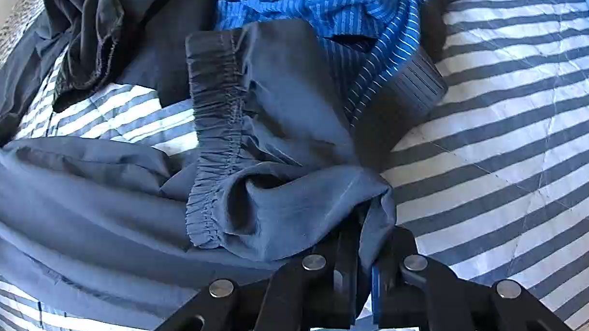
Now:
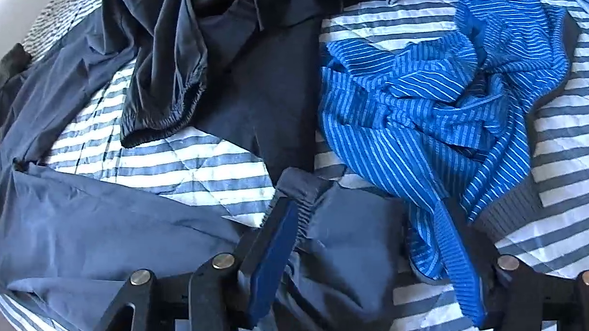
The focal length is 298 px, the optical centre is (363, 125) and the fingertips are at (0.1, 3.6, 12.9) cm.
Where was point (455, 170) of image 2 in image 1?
[341, 65]
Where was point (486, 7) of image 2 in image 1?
out of view
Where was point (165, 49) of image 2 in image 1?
[92, 21]
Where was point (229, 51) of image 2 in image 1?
[142, 9]
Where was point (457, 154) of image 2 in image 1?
[341, 47]
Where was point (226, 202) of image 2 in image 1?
[134, 141]
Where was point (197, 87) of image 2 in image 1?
[110, 42]
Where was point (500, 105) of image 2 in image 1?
out of view
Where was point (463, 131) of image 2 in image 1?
[342, 19]
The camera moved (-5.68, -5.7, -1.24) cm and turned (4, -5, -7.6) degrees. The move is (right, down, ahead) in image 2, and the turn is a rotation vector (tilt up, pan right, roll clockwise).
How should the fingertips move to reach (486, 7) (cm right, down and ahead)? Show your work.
In image 1: out of view, so can't triangulate
Depth ≈ 26.7 cm
Right of the camera ≈ 12.5 cm
Down from the camera ≈ -12.1 cm
Offset = (right, down, depth) − fingertips = (12.5, -12.1, 26.7) − (0.1, 3.6, 12.9) = (12.4, -15.7, 13.8) cm
Between the fingers? no
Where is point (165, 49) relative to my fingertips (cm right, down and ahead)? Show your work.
In image 1: (92, 21)
Lens distortion: too large to triangulate
Depth ≈ 24.7 cm
Right of the camera ≈ -20.3 cm
Down from the camera ≈ -7.8 cm
Offset = (right, down, depth) − fingertips = (-20.3, -7.8, 24.7) − (0.1, 3.6, 12.9) = (-20.4, -11.4, 11.8) cm
Between the fingers? no
